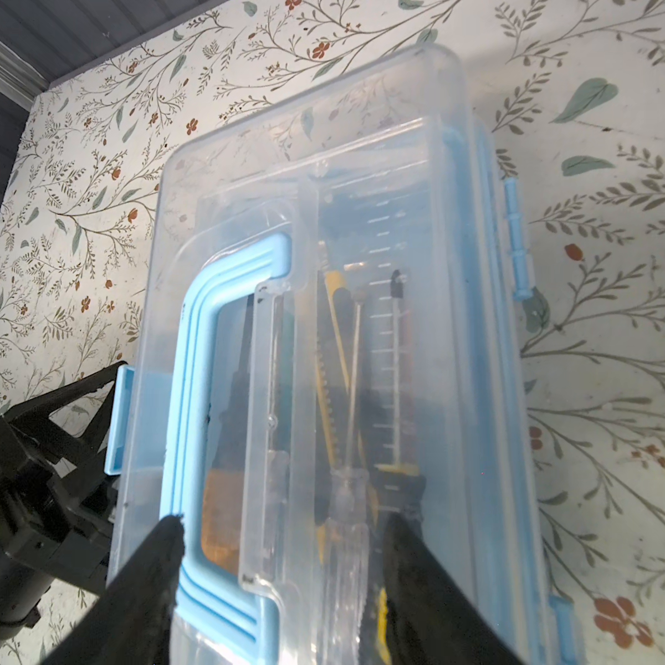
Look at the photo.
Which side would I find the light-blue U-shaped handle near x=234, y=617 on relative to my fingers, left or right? left
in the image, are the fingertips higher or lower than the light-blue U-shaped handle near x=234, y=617 higher
